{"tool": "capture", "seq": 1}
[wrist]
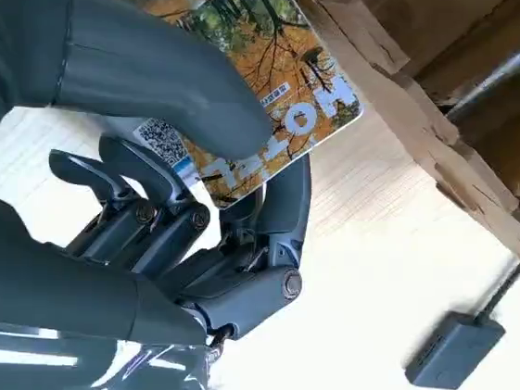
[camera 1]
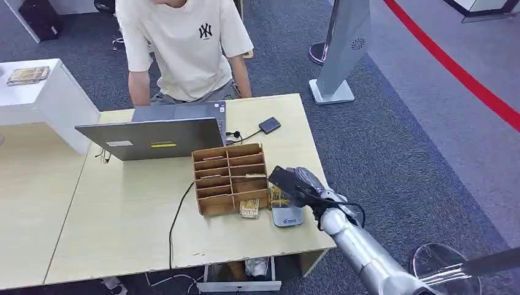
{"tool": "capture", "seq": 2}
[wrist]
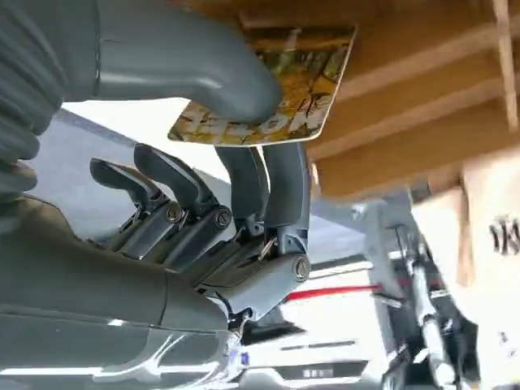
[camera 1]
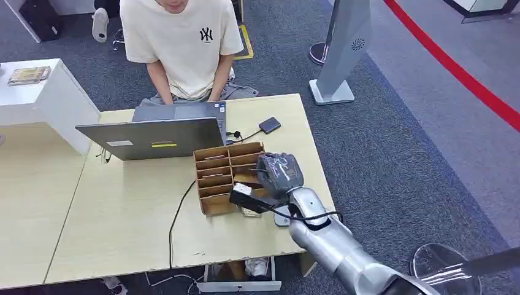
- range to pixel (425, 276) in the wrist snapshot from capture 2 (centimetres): 188.4
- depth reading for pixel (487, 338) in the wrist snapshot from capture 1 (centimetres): 30.9
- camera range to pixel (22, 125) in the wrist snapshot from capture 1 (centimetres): 17.7
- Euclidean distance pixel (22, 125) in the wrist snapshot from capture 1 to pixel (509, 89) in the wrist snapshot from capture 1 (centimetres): 20.4
